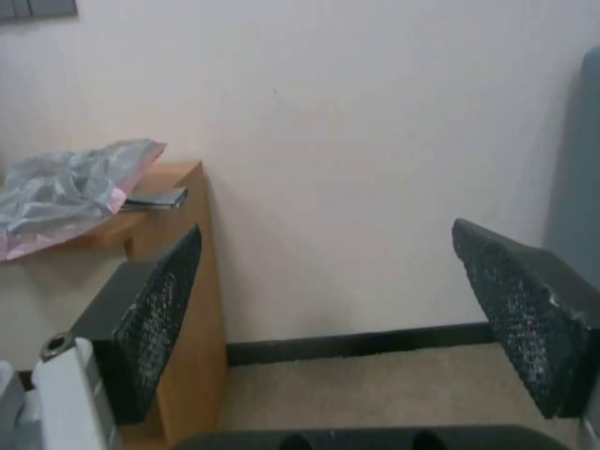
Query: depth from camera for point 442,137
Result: roughly 28.3 inches
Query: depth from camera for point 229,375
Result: roughly 32.5 inches
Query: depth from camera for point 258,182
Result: roughly 28.7 inches
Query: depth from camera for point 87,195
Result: roughly 15.7 inches
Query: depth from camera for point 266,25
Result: roughly 25.2 inches
